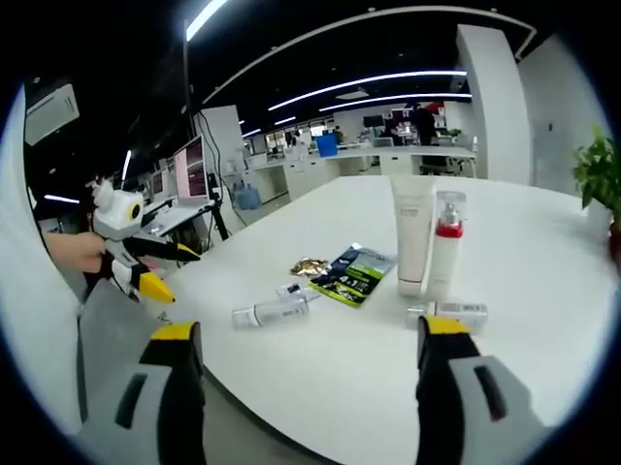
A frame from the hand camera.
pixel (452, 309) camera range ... 20.2 cm
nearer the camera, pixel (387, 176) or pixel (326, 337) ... pixel (326, 337)
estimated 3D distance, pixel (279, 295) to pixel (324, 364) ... 16.6 cm
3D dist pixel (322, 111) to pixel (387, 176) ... 547.0 cm
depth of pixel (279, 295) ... 35.5 cm
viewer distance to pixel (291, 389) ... 18.5 cm
